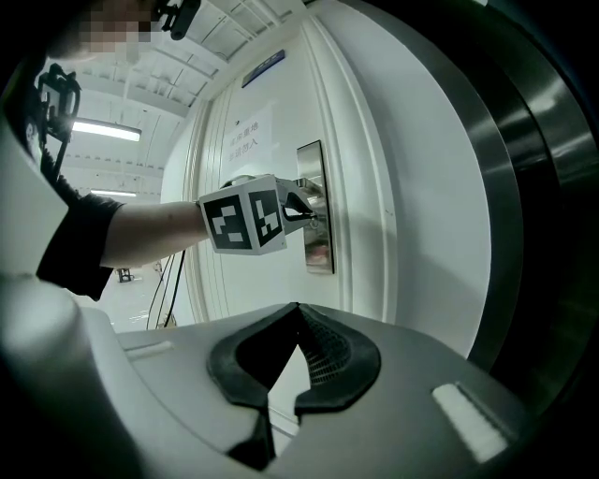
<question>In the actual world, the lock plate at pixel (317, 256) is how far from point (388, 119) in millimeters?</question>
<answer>338 millimeters</answer>
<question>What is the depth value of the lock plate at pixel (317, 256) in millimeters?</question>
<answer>330 millimeters</answer>
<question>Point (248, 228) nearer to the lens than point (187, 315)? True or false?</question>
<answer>true</answer>
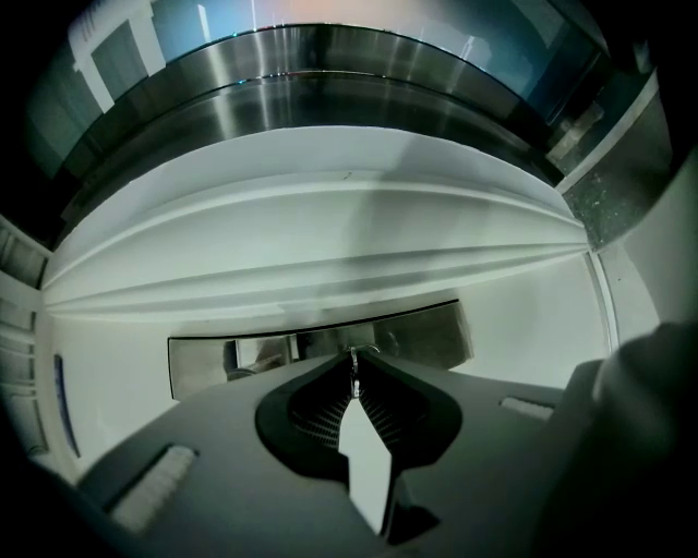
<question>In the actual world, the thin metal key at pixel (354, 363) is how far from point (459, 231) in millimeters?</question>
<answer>159 millimeters</answer>
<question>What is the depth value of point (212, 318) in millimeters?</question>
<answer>133 millimeters</answer>
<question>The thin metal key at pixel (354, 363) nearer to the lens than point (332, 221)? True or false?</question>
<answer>true</answer>
